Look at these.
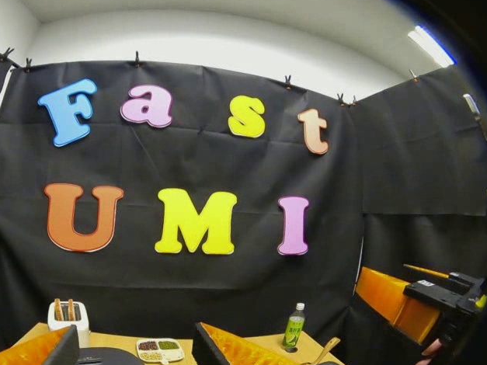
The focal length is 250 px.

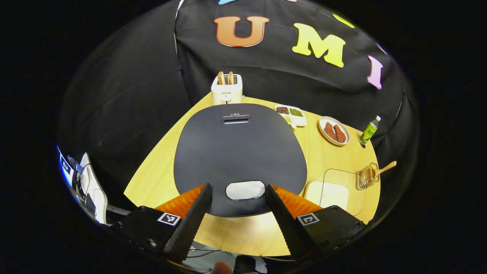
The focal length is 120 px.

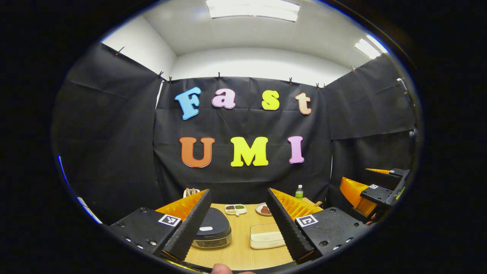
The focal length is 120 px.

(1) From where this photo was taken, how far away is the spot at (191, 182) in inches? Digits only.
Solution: 37.3
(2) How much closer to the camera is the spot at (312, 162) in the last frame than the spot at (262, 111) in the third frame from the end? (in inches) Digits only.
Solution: 7.0
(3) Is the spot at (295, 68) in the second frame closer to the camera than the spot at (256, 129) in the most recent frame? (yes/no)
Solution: Yes.
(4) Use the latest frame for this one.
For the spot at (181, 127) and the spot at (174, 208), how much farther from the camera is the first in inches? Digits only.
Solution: 37.3
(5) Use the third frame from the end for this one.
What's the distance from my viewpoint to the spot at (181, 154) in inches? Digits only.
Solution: 38.8
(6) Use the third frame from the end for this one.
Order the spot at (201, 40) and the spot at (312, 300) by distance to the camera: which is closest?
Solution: spot at (312, 300)
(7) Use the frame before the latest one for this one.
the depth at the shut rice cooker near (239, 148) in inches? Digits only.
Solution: 7.1
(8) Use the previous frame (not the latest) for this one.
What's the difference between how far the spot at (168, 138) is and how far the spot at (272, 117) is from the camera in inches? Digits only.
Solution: 6.9
